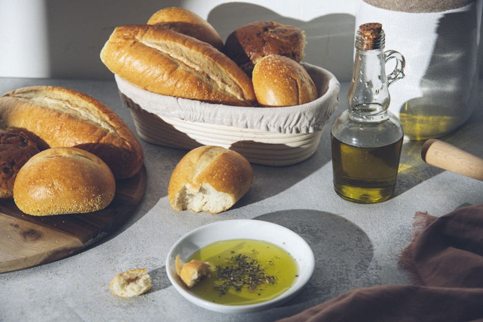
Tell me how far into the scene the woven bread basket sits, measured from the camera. roughly 926 millimeters
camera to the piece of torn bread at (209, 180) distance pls roughly 863 millimeters
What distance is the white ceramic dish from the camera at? roughly 823 millimeters
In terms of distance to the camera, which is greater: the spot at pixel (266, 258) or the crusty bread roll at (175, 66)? the crusty bread roll at (175, 66)
